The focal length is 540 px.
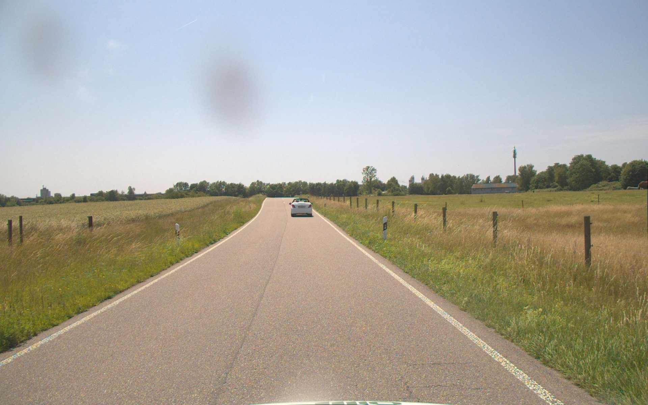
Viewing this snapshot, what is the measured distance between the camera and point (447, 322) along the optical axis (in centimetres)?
698

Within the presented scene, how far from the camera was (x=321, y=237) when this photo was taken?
23249 mm

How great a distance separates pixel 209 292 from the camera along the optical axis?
9787 mm

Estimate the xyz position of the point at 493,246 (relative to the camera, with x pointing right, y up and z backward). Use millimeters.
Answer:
(4602, -1268, -15295)

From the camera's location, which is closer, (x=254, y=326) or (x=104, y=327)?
(x=254, y=326)

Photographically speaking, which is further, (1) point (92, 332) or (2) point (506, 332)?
(1) point (92, 332)

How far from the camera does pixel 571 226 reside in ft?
85.5

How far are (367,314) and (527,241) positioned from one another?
10.1 metres

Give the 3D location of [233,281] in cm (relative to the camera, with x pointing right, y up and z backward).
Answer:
(-194, -160, -1106)

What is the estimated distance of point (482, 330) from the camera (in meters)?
6.60

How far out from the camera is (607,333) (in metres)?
5.18

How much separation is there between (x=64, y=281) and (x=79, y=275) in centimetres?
155

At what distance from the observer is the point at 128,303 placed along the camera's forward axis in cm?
923

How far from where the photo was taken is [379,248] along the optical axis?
54.6 ft

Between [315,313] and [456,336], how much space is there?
82.3 inches

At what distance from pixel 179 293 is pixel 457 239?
8540mm

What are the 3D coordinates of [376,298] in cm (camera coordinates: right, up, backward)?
(75, -151, -874)

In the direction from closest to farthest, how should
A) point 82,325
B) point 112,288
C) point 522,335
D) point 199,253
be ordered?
1. point 522,335
2. point 82,325
3. point 112,288
4. point 199,253

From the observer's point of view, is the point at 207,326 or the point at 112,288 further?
the point at 112,288

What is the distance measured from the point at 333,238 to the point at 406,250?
850cm

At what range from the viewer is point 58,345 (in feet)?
21.7

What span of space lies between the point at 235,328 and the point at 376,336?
177 cm

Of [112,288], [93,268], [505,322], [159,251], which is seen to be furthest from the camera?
[159,251]
